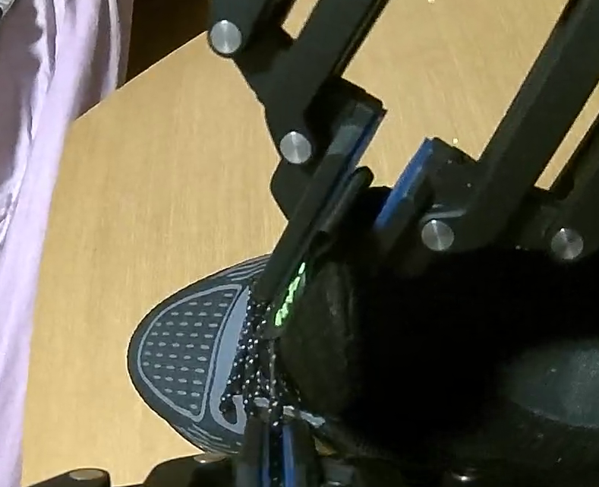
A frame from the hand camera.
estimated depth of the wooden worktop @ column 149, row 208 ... 41.0 cm
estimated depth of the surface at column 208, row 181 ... 38.4 cm
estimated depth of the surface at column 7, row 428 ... 43.6 cm
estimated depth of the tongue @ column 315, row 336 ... 12.8 cm
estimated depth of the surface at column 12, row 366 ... 46.8 cm
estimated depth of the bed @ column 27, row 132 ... 63.3 cm
